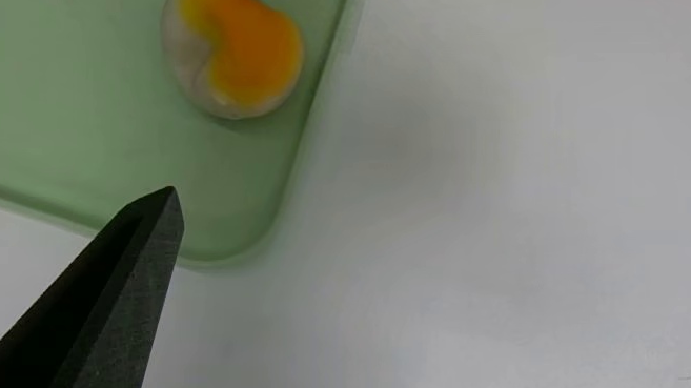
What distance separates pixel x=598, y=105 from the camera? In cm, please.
30.4 cm.
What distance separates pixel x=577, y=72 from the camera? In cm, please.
30.7 cm.
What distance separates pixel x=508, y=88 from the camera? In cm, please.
30.7 cm.
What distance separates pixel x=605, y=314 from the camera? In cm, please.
29.3 cm.
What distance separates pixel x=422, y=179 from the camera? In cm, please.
30.3 cm.
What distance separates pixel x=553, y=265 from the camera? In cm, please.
29.7 cm.
